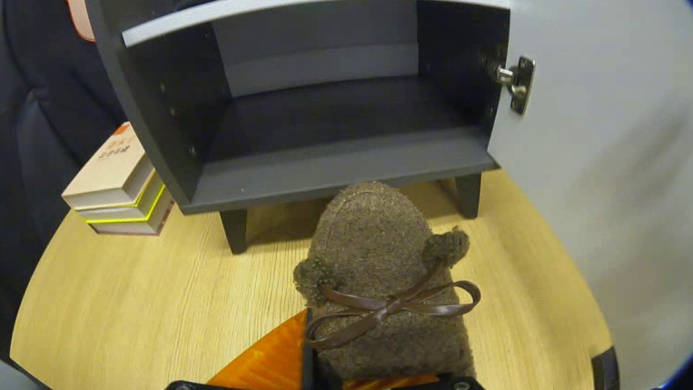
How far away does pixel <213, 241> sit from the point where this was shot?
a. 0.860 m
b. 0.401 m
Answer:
b
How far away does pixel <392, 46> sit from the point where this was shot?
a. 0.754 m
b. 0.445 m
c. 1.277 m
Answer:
b
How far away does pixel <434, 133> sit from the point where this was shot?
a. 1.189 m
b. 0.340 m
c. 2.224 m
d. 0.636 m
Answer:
b
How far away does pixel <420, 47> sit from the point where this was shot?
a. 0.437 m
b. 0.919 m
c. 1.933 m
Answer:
a
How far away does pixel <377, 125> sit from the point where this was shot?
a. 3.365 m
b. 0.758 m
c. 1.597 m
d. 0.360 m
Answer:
d
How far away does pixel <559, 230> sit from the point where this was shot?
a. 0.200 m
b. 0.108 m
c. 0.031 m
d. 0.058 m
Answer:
a
